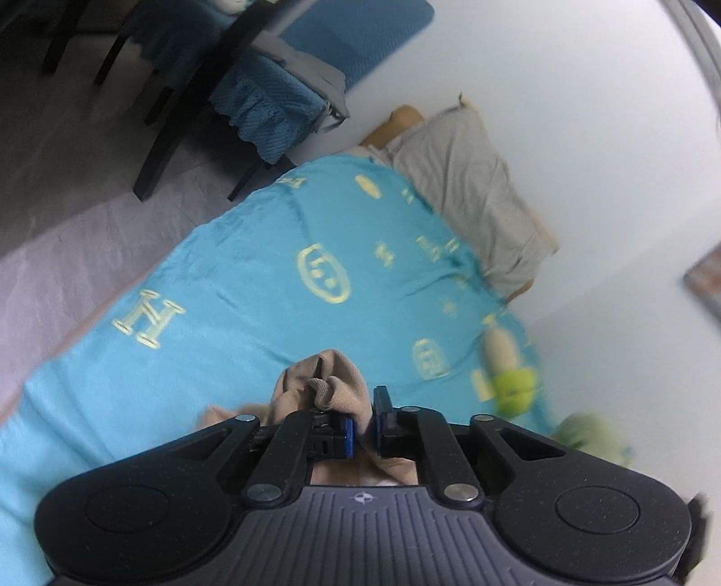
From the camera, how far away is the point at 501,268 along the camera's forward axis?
1090 millimetres

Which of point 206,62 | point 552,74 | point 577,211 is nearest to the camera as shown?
point 206,62

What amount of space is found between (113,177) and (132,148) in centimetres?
16.1

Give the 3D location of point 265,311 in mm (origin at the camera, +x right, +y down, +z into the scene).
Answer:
(-88, -3, 292)

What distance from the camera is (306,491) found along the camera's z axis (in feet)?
0.201

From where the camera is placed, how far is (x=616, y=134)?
908 mm

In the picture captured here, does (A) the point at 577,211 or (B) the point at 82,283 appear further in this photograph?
(A) the point at 577,211

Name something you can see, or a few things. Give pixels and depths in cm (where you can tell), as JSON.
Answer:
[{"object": "turquoise bedspread", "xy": [270, 280], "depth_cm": 31.8}, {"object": "dark table", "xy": [211, 59], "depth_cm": 47.7}, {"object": "tan garment", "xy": [322, 383]}, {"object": "grey pillow", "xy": [473, 189], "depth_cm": 97.7}]

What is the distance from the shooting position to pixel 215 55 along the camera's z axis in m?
0.471

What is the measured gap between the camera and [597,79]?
80.9 centimetres

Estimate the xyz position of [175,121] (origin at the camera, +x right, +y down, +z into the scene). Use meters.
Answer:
(-0.421, -0.433, 0.573)

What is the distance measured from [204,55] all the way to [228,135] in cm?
47.7

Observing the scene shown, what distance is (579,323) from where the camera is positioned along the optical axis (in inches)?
49.08

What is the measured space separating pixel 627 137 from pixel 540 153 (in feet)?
1.437

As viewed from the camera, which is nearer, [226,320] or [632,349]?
[226,320]

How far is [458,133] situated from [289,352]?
0.952 meters

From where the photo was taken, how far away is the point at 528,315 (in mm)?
1424

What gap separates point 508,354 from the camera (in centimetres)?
66.2
